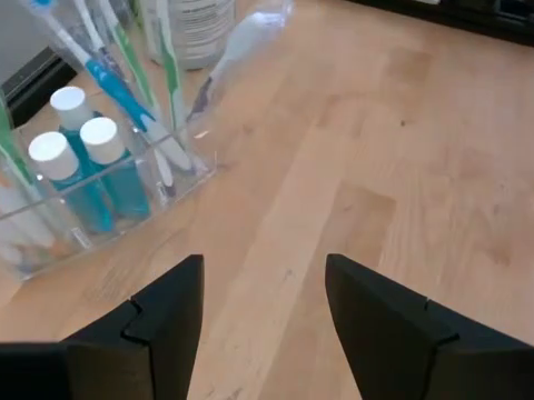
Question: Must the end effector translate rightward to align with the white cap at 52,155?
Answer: No

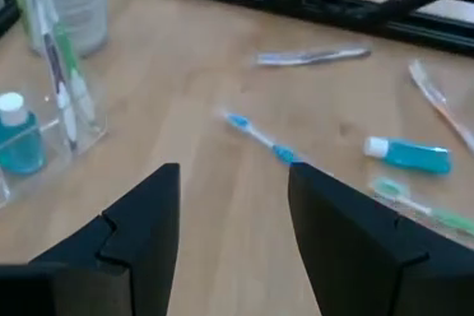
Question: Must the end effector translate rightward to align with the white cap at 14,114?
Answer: No

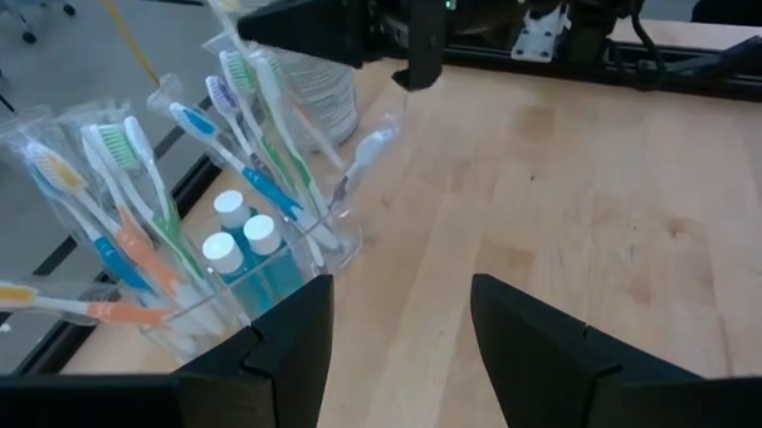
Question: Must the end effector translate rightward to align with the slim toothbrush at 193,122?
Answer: No

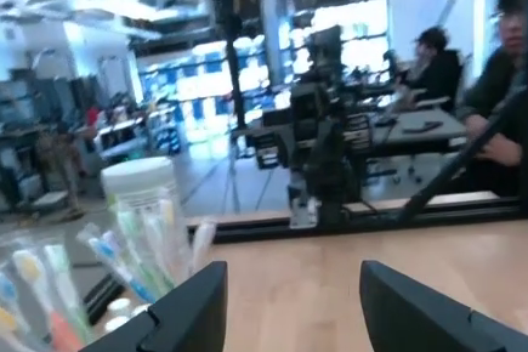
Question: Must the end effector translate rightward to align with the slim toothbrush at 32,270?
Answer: No

